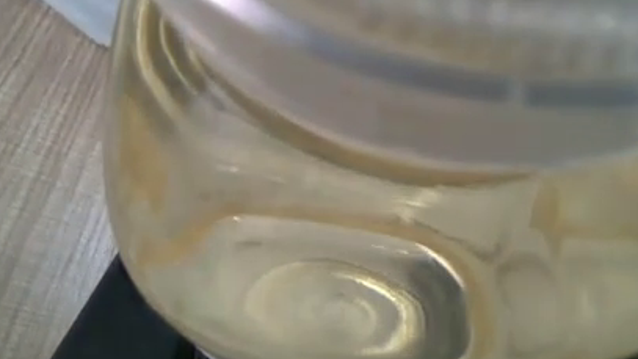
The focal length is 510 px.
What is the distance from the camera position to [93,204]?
0.243 metres

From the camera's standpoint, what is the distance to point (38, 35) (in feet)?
0.847

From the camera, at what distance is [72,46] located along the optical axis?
26.8 centimetres

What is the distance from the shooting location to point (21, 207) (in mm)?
223

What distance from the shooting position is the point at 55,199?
233mm
